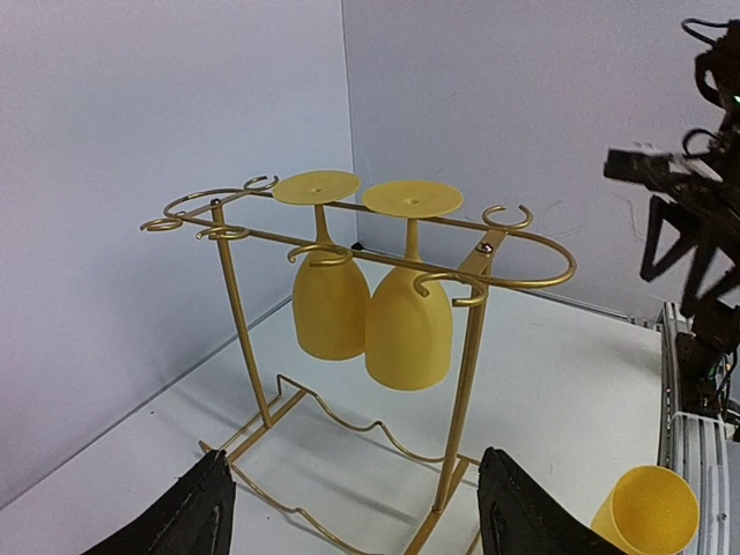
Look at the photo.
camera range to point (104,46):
38.5 cm
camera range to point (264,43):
60.5 cm
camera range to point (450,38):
65.6 cm
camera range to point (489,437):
47.0 cm
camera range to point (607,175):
25.9 cm
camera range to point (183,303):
60.6 cm
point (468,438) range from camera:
47.2 cm
